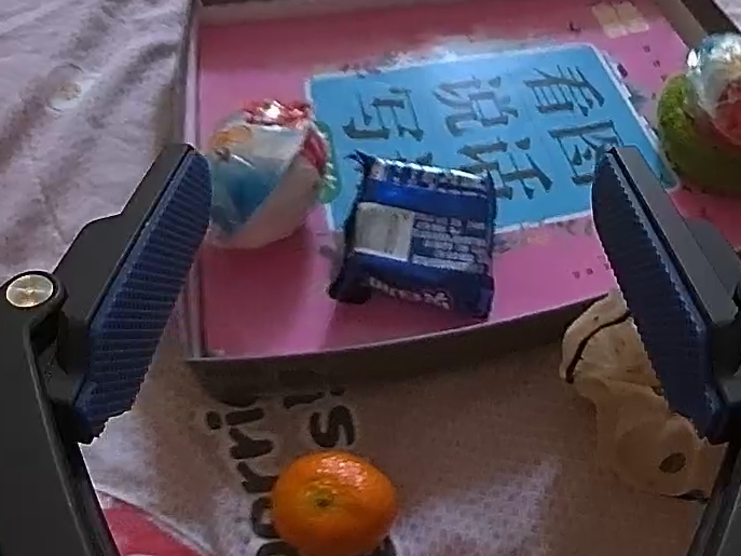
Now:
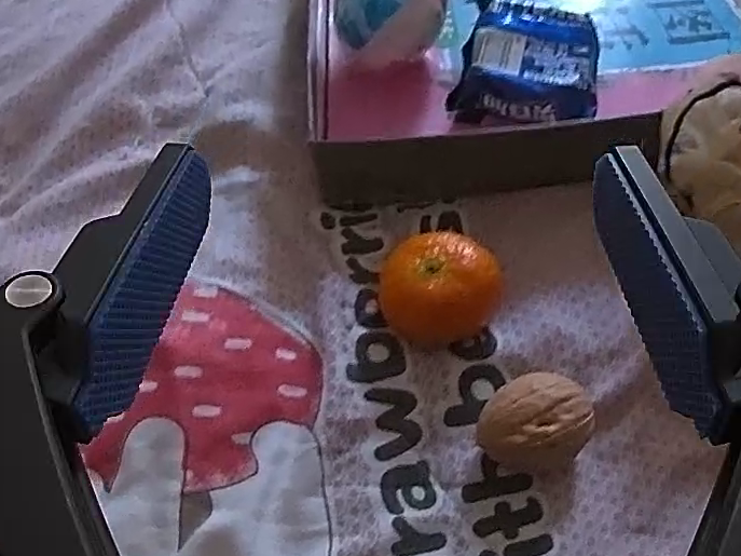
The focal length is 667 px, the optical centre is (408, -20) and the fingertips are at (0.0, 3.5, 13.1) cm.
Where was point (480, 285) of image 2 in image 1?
[374, 517]
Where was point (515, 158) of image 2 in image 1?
[404, 356]
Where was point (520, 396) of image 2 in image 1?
out of view
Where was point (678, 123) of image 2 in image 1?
[582, 347]
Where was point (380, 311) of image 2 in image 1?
[276, 524]
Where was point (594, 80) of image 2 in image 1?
[491, 252]
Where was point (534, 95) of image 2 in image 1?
[424, 283]
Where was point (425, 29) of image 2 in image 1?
[302, 204]
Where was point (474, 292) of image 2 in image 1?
[368, 524]
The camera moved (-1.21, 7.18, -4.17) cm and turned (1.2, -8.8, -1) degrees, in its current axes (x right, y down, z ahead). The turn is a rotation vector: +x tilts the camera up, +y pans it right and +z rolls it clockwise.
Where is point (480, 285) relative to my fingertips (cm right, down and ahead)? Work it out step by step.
Match in image 1: (374, 517)
Lens distortion: too large to triangulate
Depth ≈ 19.5 cm
Right of the camera ≈ 2.3 cm
Down from the camera ≈ 9.7 cm
Offset = (right, down, depth) − fingertips = (2.3, 9.7, 19.5) − (0.0, 3.5, 13.1) = (2.3, 6.2, 6.4) cm
Between the fingers? no
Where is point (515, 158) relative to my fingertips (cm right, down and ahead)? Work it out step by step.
Match in image 1: (404, 356)
Lens distortion: too large to triangulate
Depth ≈ 24.6 cm
Right of the camera ≈ 4.1 cm
Down from the camera ≈ 6.8 cm
Offset = (right, down, depth) − fingertips = (4.1, 6.8, 24.6) − (0.0, 3.5, 13.1) = (4.1, 3.3, 11.5) cm
Between the fingers? no
